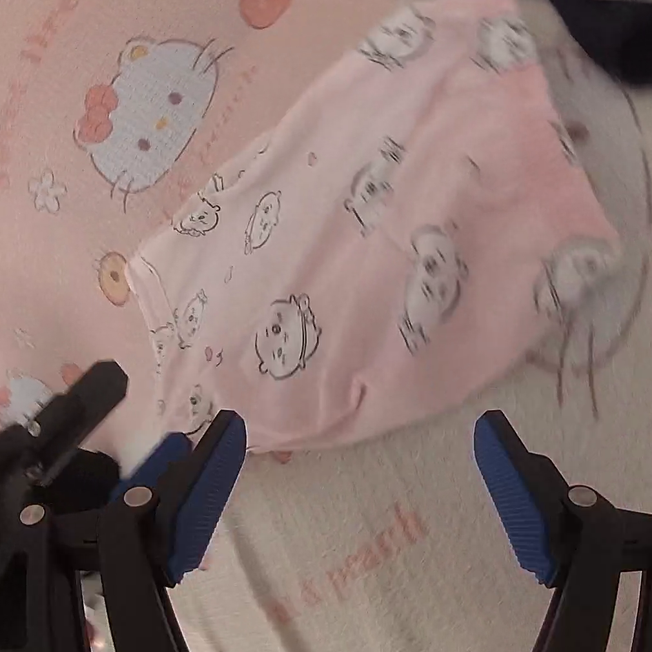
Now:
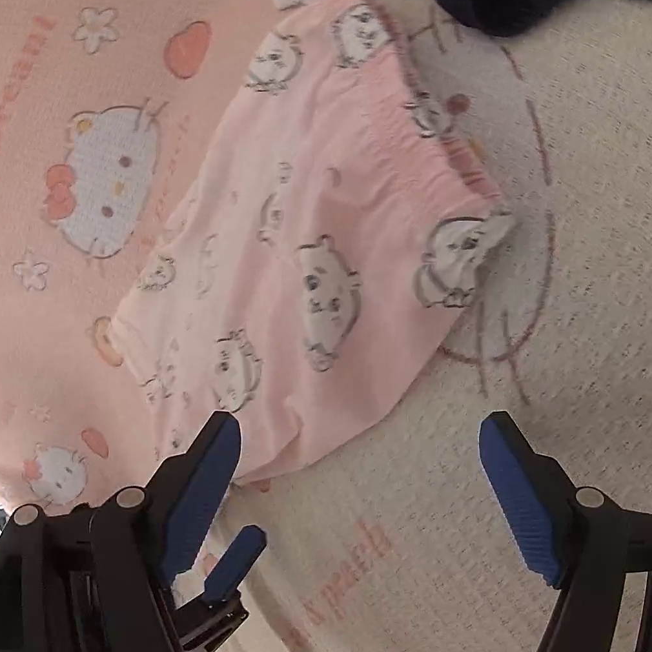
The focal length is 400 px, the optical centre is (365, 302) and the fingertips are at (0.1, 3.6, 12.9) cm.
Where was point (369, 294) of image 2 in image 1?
[476, 289]
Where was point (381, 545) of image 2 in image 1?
[414, 532]
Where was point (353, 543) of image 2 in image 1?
[381, 526]
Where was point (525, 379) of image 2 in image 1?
[599, 393]
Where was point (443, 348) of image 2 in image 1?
[529, 353]
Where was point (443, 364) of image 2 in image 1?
[524, 367]
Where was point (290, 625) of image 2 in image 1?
[276, 601]
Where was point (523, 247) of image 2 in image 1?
[618, 280]
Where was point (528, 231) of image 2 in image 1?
[625, 266]
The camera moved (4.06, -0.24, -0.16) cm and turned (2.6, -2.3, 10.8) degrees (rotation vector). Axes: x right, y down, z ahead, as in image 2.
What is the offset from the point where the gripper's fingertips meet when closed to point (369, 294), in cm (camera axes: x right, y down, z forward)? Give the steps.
Match in image 1: (476, 289)
Lens distortion: small
Corrected for the turn = (476, 289) rotated by (-2.6, 2.3, -10.8) degrees = (490, 285)
Parallax in x = 490 - 369 = 121 px
Pixels from centre = 490 - 365 = 125 px
Depth = (focal length * move right - pixels from centre * move ahead) / parallax = (400 * 4.06 - 125 * (-0.16)) / 121 = (1624 - (-20)) / 121 = 1644 / 121 = 13.6 cm
Right of the camera = (x - centre x) * depth / focal length = (369 - 365) * 13.6 / 400 = 0.1 cm
Down from the camera = (y - centre y) * depth / focal length = (294 - 302) * 13.6 / 400 = -0.3 cm
Offset = (right, down, depth) - fingertips = (0.1, -0.3, 13.6) - (0.1, 3.6, 12.9) = (0.0, -3.9, 0.7) cm
Between the fingers? no
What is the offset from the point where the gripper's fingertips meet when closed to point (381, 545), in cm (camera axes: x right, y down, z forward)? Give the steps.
Match in image 1: (414, 532)
Lens distortion: too large to triangulate
Estimated depth ≈ 15.1 cm
Right of the camera ≈ 0.7 cm
Down from the camera ≈ 10.6 cm
Offset = (right, down, depth) - fingertips = (0.7, 10.6, 15.1) - (0.1, 3.6, 12.9) = (0.6, 7.0, 2.2) cm
Between the fingers? no
